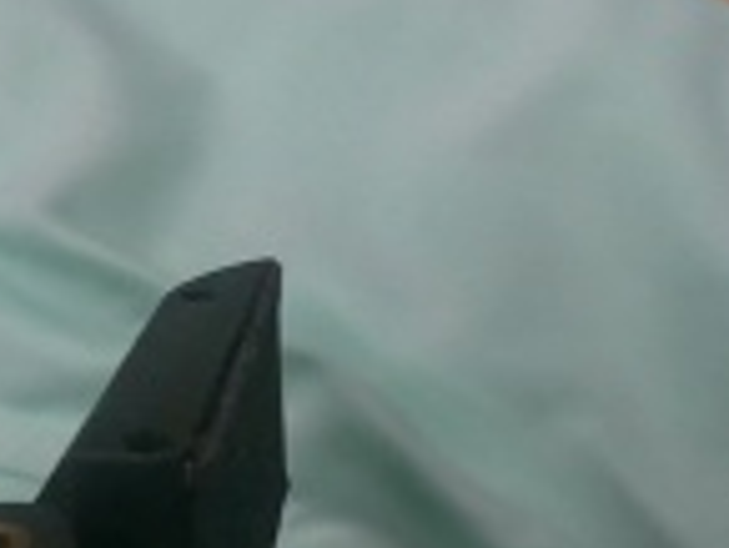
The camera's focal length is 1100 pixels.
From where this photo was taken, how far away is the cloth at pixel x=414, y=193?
Roughly 153 mm.
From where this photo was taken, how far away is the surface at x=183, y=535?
Roughly 70 mm.
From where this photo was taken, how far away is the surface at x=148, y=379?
Roughly 80 mm.
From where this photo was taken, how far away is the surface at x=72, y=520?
Roughly 70 mm.
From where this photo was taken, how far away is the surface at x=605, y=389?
Roughly 137 mm.
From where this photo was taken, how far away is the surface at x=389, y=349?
Roughly 141 mm.
